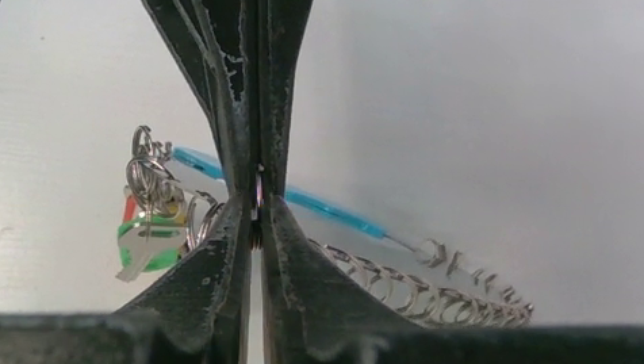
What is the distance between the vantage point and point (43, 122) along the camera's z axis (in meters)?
0.296

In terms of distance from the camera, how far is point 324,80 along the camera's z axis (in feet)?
1.134

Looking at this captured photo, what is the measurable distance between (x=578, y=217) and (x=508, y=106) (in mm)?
76

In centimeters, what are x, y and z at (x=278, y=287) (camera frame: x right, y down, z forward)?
(-0.7, 1.6, 9.0)

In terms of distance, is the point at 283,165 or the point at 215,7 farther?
the point at 283,165

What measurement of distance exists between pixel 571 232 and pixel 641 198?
0.178ft

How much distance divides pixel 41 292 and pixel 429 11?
0.951 feet

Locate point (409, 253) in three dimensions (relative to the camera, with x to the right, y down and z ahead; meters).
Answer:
(0.043, 0.036, 0.306)

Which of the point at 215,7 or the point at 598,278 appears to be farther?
the point at 598,278

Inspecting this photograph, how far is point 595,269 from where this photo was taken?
0.324 m

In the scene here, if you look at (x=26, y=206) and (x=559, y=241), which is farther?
(x=559, y=241)

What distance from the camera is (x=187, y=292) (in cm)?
8.5

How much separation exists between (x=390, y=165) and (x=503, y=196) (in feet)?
0.213

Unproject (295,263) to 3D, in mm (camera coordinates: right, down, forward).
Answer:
(-5, 13, 99)

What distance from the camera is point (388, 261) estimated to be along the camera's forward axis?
30.1 cm

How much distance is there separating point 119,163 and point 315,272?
227mm

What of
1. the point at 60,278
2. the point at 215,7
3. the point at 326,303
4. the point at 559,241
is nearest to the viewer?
the point at 326,303

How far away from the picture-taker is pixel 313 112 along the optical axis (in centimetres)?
33.3

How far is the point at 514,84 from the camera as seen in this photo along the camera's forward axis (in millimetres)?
373

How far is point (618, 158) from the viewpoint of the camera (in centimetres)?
36.2

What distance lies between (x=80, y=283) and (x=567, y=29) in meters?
0.347

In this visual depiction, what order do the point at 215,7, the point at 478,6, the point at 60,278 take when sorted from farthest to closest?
the point at 478,6 → the point at 60,278 → the point at 215,7

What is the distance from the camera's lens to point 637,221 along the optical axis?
1.127 ft
